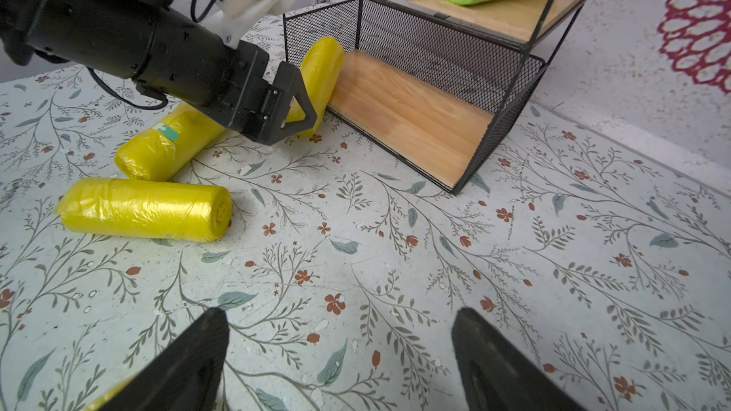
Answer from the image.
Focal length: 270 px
Input: Am I to the right of the teal sticker at x=163, y=128, meaning I should slide left? (Y/N)
Output: Y.
Input: If the hand keeps moving straight where it points, how far until the fingertips are level with the yellow trash-bag roll at x=104, y=206?
Output: 13.1 cm.
Input: Should the hand be moved left or right to match up with the yellow trash-bag roll at x=104, y=206?
Output: Left.
Input: Checking: how far is the teal sticker at x=163, y=128 from my camera right now?
Output: 28.9 cm.
